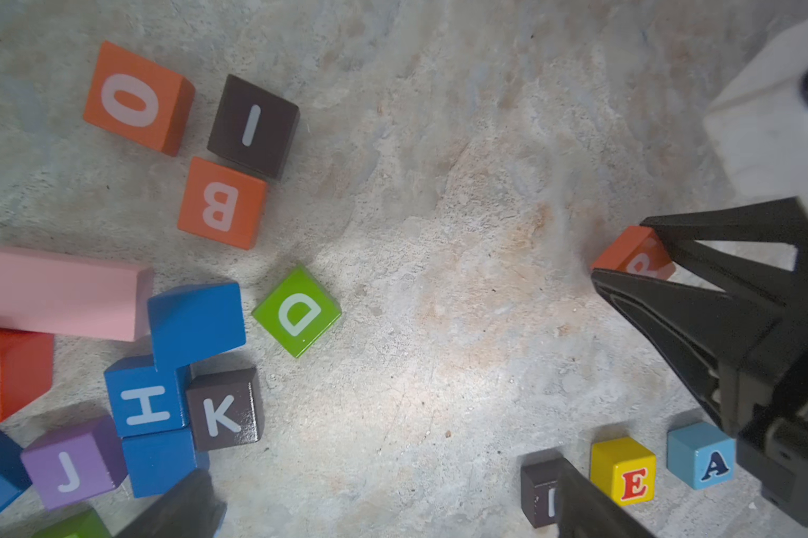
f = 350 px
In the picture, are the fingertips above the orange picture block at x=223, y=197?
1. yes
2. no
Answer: 2.
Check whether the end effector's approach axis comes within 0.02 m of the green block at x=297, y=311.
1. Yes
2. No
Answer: 2.
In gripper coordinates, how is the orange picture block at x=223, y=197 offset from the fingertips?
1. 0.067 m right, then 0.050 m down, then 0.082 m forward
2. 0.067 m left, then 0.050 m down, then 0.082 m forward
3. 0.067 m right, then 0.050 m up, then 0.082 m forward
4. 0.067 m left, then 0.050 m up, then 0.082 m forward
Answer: 4.
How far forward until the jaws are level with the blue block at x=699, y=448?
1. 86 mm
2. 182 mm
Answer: 1.
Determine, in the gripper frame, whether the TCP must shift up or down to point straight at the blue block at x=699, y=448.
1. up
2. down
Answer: 2.
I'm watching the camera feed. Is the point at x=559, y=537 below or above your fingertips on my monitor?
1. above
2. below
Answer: 2.
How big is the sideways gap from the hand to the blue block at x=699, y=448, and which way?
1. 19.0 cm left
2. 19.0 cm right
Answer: 2.
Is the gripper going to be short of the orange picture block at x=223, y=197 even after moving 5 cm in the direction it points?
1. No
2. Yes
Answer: 2.
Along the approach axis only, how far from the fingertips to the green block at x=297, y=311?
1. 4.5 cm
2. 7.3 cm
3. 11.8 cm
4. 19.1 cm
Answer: 2.
